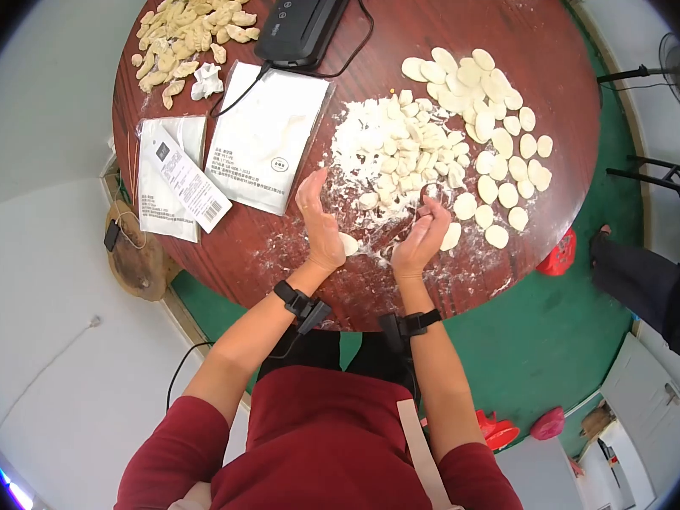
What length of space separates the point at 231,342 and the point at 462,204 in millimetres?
443

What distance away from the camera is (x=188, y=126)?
15.27 inches

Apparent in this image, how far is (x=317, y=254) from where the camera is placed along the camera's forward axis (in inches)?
16.04

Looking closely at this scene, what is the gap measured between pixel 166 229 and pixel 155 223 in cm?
3.7

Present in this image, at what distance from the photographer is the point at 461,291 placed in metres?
0.49

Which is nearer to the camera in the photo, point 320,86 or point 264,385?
point 320,86

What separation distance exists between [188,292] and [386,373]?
1.38 m

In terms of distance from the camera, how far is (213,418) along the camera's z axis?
0.24 m

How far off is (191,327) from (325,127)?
1549 millimetres

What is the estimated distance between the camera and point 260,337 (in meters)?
0.36

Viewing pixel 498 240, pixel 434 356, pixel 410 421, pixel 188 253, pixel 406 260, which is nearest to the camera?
pixel 410 421

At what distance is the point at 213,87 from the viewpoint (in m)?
0.37

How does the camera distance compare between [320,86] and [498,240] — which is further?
[498,240]

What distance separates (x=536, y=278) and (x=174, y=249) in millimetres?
1651

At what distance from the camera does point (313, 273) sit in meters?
0.41

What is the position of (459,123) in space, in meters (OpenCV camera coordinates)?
(0.206, -0.230, 0.380)

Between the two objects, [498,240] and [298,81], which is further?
[498,240]

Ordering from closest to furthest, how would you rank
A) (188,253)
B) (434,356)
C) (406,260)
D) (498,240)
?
1. (434,356)
2. (406,260)
3. (498,240)
4. (188,253)

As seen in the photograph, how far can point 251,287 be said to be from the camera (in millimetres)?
532

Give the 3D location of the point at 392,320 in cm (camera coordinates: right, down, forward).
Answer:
(8.9, 11.3, 43.3)

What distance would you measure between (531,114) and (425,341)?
47.5cm

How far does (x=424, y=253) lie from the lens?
39.5 cm

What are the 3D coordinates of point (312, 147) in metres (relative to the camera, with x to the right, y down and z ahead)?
(-0.047, -0.184, 0.418)
